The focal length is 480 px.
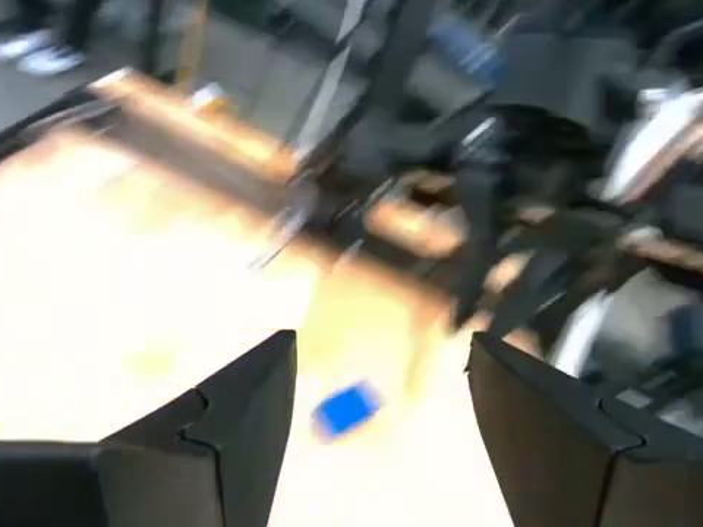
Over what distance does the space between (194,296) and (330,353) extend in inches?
6.37

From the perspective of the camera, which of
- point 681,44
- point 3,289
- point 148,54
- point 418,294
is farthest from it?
point 148,54

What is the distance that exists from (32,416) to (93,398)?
0.145 ft

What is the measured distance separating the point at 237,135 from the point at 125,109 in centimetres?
16.4

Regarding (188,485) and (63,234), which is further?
(63,234)

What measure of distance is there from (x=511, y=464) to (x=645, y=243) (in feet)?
0.663

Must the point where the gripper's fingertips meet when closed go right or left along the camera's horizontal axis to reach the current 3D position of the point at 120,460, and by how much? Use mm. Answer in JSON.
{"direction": "left", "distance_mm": 25}

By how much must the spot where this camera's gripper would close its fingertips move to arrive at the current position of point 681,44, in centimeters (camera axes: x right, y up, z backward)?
(16.1, 13.1, -13.5)

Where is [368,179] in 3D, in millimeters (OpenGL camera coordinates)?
(20, 102, -577)

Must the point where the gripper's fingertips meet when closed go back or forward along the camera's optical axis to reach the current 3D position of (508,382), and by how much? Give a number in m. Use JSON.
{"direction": "back", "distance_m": 0.025}

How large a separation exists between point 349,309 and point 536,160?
14.26 inches

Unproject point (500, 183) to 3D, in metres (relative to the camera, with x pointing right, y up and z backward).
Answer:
(0.084, 0.045, -0.271)

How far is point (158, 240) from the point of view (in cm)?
54.0

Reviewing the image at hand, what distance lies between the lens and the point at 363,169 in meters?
0.567

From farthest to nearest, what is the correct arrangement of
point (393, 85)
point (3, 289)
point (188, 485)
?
point (393, 85) → point (3, 289) → point (188, 485)

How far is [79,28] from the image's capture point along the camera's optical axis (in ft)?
7.623

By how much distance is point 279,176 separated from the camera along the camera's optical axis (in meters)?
0.699

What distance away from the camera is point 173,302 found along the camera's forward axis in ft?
1.612

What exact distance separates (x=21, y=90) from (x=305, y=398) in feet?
6.782

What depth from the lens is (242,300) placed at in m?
0.530

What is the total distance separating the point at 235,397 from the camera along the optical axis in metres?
0.071

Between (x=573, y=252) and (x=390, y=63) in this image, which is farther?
(x=390, y=63)

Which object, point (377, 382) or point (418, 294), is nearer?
point (377, 382)

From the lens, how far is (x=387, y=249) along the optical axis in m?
0.667

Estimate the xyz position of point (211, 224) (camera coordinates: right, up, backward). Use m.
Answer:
(-0.177, 0.049, -0.593)

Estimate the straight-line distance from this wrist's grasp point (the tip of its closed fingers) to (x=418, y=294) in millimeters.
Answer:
558

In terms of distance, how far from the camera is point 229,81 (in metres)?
2.418
